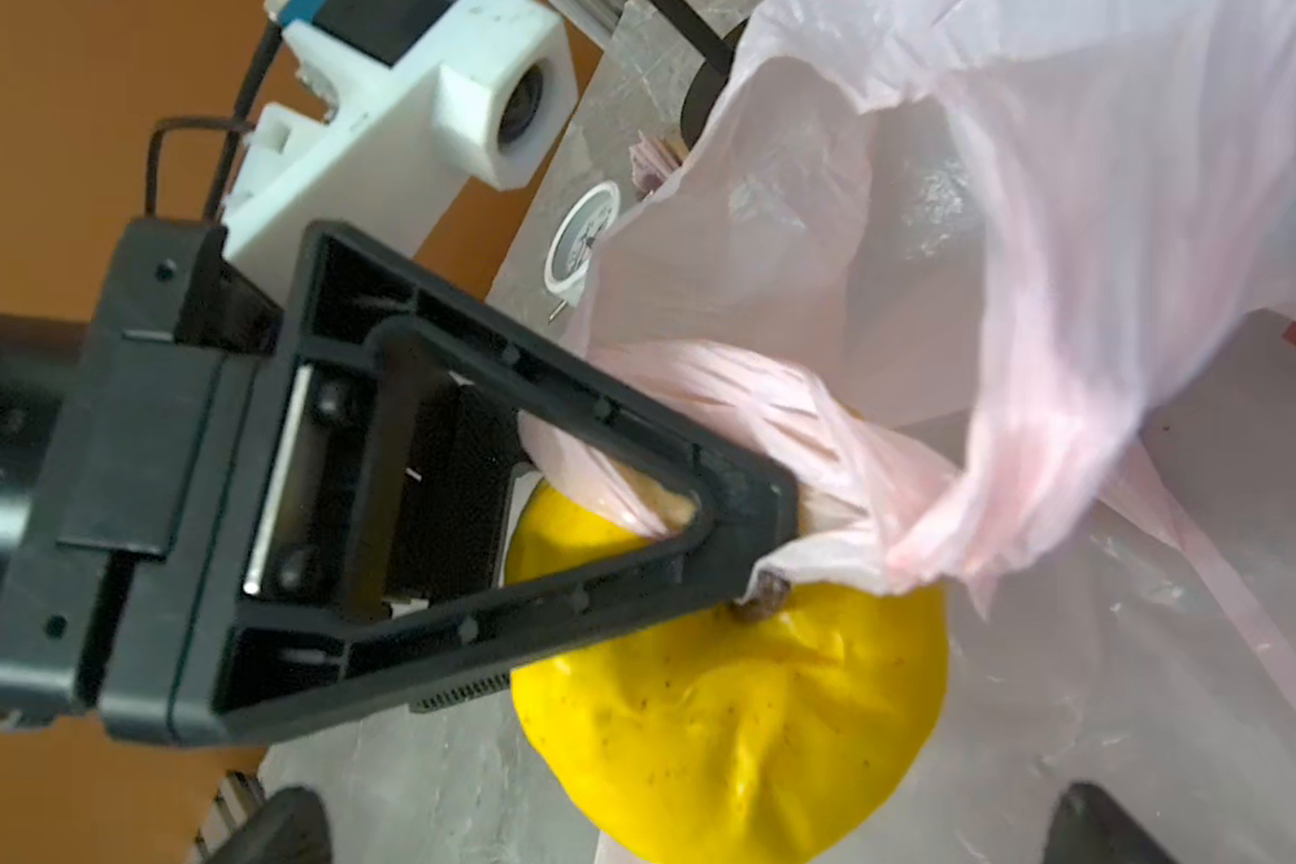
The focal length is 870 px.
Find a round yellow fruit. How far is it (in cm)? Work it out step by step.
Pixel: (739, 738)
Edge pixels: (563, 786), (944, 691)
Size in the image = √((944 - 563)² + (786 - 691)²) = 393 px
Real size ≈ 6.4 cm
Distance = focal length · real size / size in the image = 870 · 6.4 / 393 = 14.2 cm
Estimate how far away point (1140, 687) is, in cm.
26.6
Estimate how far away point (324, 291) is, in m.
0.13
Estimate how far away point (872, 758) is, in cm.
14.3
